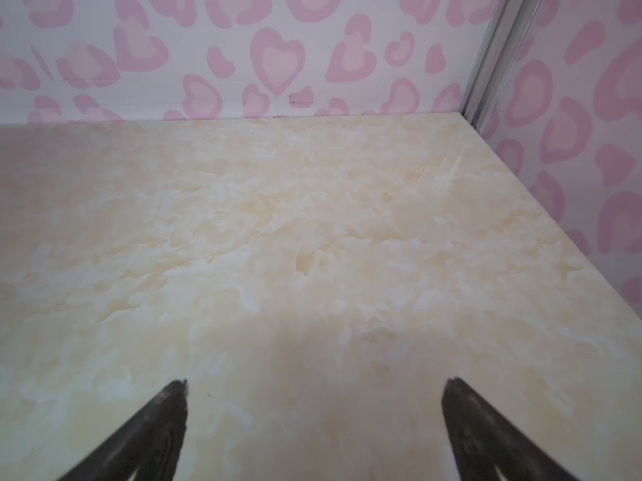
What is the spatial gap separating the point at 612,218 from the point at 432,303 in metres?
0.219

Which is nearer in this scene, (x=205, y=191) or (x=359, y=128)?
(x=205, y=191)

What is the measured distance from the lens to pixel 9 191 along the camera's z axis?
26.5 cm

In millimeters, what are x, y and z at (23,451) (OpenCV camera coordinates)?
(-154, 102, 135)

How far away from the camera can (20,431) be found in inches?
5.52

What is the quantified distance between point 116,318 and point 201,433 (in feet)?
0.318

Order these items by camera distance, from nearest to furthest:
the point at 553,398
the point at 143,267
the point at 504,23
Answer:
the point at 553,398, the point at 143,267, the point at 504,23

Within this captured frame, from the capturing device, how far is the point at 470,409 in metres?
0.079

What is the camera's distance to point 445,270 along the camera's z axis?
22.3cm

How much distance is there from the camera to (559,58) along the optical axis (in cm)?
30.9

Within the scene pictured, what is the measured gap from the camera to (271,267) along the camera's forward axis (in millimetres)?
216

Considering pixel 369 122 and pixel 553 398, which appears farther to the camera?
pixel 369 122

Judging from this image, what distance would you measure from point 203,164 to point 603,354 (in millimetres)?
371

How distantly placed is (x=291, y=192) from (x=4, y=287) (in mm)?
234

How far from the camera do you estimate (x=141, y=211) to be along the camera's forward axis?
246mm

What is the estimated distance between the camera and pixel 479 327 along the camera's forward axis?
0.193 metres

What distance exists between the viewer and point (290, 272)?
0.703ft

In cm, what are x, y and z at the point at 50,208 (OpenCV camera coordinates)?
(-25.6, -2.9, 24.8)

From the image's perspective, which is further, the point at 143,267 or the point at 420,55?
the point at 420,55

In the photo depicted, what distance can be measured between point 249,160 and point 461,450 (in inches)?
11.71

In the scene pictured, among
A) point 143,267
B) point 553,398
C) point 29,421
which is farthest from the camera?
point 143,267

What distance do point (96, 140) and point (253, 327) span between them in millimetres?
325

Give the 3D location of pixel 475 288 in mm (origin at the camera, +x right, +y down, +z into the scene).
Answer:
(120, 35, 213)
